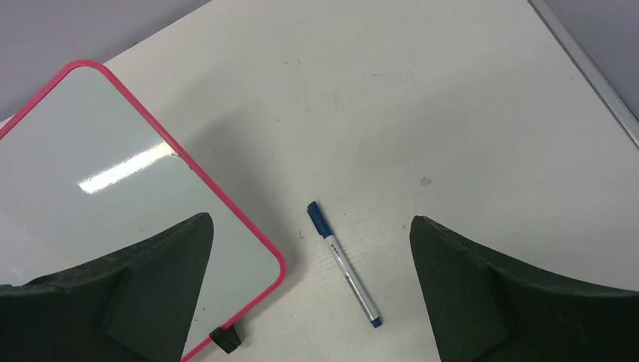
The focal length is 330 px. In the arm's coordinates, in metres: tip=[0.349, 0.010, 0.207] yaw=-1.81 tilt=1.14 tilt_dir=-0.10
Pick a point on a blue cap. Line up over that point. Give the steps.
Blue cap: pixel (316, 214)
Spot straight below the gripper: (372, 245)
Gap right in the image ≈ -0.059 m
Gap up in the image ≈ 0.033 m
Image right, in the arm's axes = (cos(yaw), sin(yaw)) = (cos(-1.81), sin(-1.81)) = (-0.237, -0.972)
Image up, in the arm's axes = (-sin(yaw), cos(yaw)) = (0.972, -0.237)
Move = gap right * image right + gap up * image up = -0.059 * (-0.237, -0.972) + 0.033 * (0.972, -0.237) = (0.046, 0.050) m
Target = tip + move = (0.349, 0.010) + (0.046, 0.050) = (0.395, 0.060) m
Distance to move = sqrt(0.046^2 + 0.050^2) = 0.068 m
Lined up before moving (within 0.02 m)? 0.068 >= 0.02, so no
